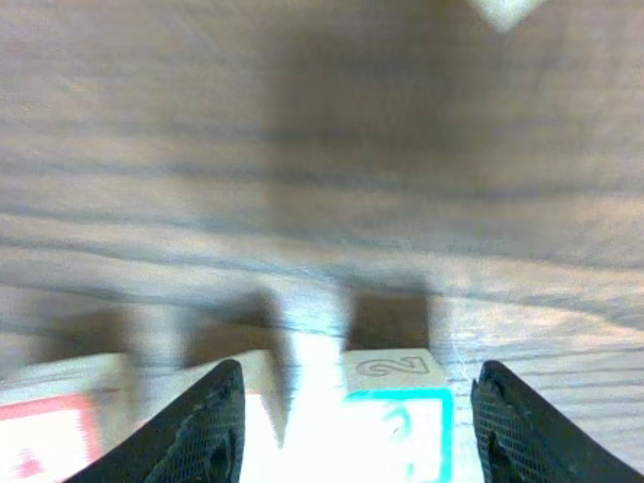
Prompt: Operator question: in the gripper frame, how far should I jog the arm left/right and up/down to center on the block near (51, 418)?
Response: left: 7.7 cm and down: 2.5 cm

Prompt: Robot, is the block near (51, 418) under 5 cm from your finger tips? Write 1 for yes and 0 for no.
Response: 0

